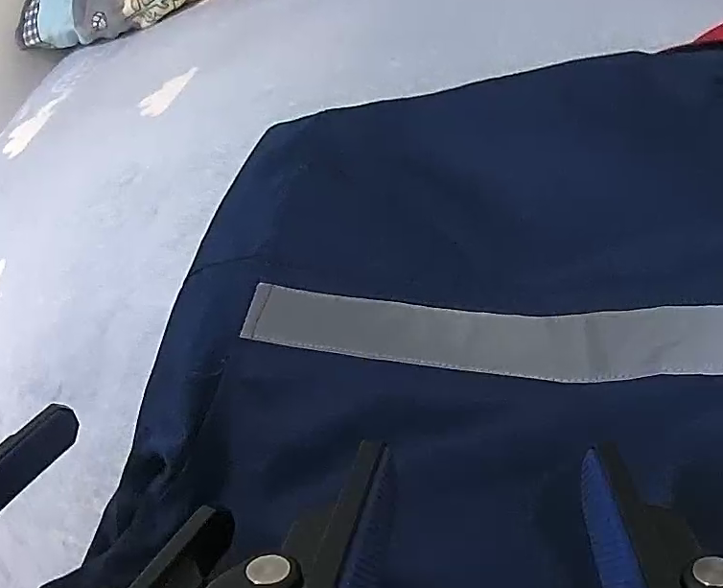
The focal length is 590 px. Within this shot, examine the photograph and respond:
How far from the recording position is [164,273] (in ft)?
1.251

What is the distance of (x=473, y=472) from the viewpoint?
172mm

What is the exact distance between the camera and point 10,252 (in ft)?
1.801

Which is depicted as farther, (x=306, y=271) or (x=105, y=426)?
(x=105, y=426)

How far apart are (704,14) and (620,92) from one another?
0.206 m

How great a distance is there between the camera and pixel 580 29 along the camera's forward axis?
0.373 metres

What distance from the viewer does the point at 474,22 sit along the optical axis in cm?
42.9

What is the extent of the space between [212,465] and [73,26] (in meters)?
0.969

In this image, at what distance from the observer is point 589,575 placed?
13.8cm

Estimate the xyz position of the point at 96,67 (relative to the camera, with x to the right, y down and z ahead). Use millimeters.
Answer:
(-439, -351, 824)

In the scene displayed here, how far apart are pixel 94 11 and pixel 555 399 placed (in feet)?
3.220

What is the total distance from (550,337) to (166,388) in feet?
0.508

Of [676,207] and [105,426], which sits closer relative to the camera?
[676,207]

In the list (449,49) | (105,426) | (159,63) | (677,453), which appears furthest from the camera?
(159,63)

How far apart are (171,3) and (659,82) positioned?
792mm

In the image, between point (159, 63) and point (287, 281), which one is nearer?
point (287, 281)

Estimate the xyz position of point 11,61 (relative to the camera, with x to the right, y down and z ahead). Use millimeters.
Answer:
(-722, -447, 957)

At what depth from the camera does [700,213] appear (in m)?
0.184

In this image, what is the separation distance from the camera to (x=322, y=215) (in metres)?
0.255

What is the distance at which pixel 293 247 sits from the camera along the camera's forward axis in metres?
0.250

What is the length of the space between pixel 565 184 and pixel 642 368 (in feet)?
0.276

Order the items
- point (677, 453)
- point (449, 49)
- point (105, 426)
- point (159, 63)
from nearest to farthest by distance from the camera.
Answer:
point (677, 453), point (105, 426), point (449, 49), point (159, 63)

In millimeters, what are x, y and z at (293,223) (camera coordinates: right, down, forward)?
(-30, -31, 257)
